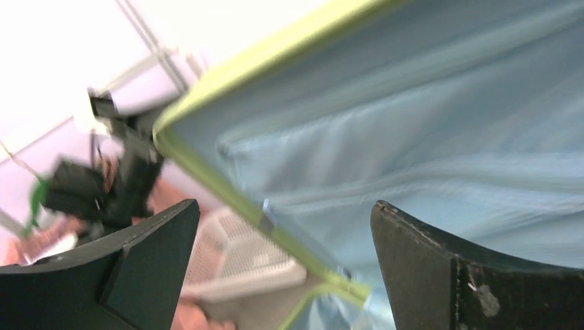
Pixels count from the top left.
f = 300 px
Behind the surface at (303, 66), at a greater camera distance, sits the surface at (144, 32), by 25.0 inches.
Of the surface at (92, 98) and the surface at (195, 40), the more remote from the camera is the surface at (195, 40).
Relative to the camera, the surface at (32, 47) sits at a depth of 27.5 inches.
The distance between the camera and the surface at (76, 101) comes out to 15.4 inches.
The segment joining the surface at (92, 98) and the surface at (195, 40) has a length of 14.9 inches.
